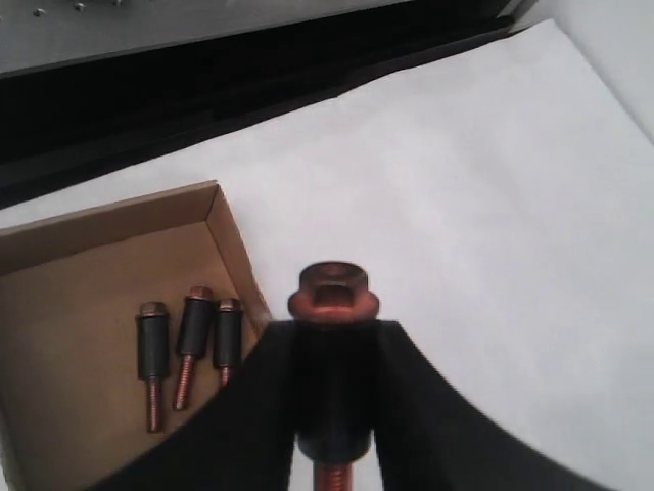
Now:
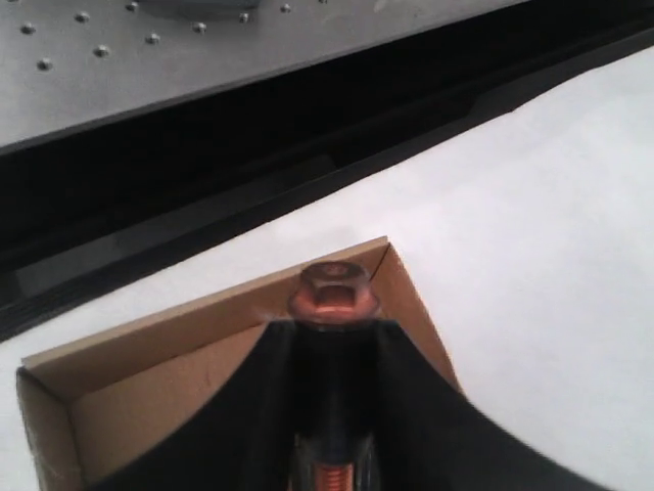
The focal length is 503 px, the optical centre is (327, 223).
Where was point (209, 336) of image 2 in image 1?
[78, 244]
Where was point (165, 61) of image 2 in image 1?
[48, 32]
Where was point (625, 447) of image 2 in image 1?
hidden
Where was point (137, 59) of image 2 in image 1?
[25, 29]
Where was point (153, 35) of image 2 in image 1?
[40, 9]
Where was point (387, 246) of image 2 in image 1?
[216, 187]
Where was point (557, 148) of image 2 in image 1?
[366, 128]
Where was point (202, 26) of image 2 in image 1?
[82, 5]
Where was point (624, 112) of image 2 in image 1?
[422, 105]
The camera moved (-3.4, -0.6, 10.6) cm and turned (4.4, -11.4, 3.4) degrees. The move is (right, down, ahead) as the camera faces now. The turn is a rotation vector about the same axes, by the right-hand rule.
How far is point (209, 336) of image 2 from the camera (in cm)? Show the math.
Match in image 1: (78, 244)
Lens distortion: small
Without the rotation = (78, 244) rotated by (-4.4, 11.4, -3.4) degrees = (194, 291)
Shift in y = 291 - 336 = -45 px
Pixels from centre = 291 - 223 = 68 px
Depth = (focal length * move down - pixels from centre * move ahead) / shift = (503 * (-0.6) - 68 * 10.6) / (-45) = (-301.8 - 720.8) / (-45) = -1022.6 / (-45) = 22.7 cm
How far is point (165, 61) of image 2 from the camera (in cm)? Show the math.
Match in image 1: (48, 32)
Lens distortion: small
Without the rotation = (48, 32) rotated by (-4.4, 11.4, -3.4) degrees = (164, 101)
Shift in y = 101 - 61 = 40 px
Pixels from centre = 101 - 223 = -122 px
Depth = (focal length * move down - pixels from centre * move ahead) / shift = (503 * (-0.6) - (-122) * 10.6) / 40 = (-301.8 - (-1293.2)) / 40 = 991.4 / 40 = 24.8 cm
